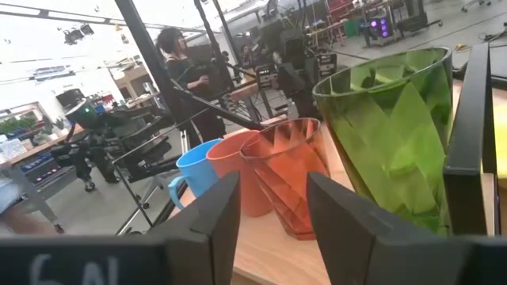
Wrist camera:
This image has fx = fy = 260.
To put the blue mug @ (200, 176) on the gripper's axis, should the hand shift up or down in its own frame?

It's down in the gripper's frame.

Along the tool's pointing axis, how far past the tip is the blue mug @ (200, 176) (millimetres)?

243 mm more.

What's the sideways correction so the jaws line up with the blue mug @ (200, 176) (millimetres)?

Close to 88 mm left.

